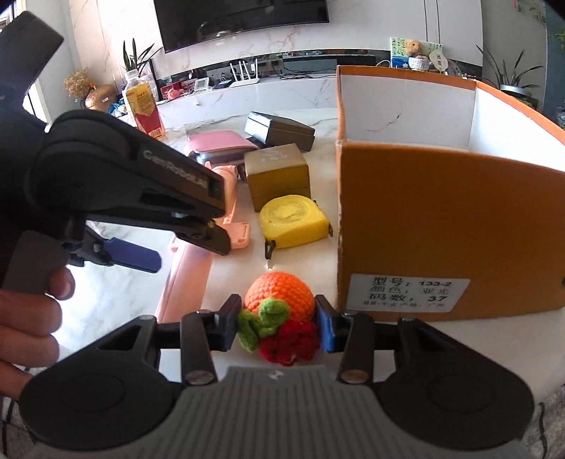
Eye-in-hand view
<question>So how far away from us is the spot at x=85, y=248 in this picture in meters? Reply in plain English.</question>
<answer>In camera coordinates, the spot at x=85, y=248 has a depth of 0.13 meters.</answer>
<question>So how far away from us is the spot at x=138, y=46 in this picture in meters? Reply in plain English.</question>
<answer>In camera coordinates, the spot at x=138, y=46 has a depth of 1.46 meters.</answer>
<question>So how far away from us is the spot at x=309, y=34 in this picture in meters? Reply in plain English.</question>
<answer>In camera coordinates, the spot at x=309, y=34 has a depth of 1.37 meters.</answer>
